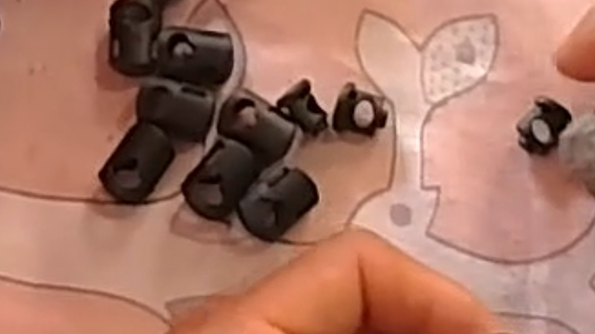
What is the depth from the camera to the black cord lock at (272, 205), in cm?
27.7
